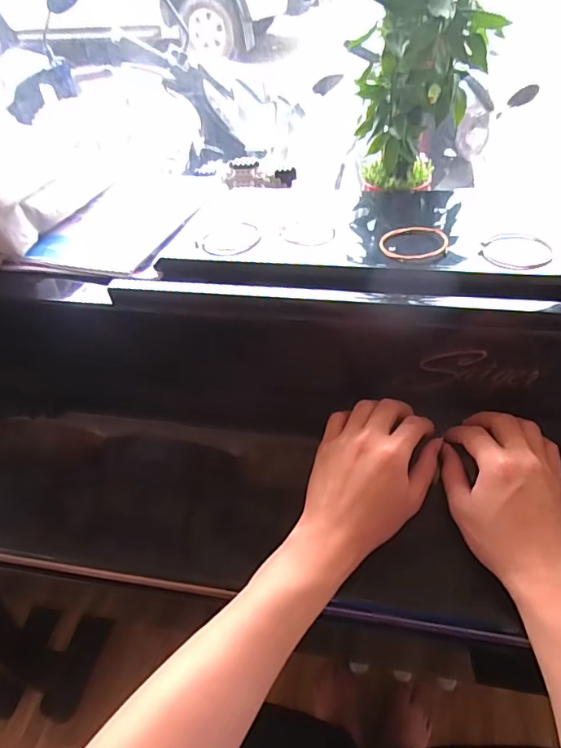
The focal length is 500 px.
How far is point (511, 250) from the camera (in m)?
0.44
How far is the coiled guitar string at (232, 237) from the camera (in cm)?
49.3
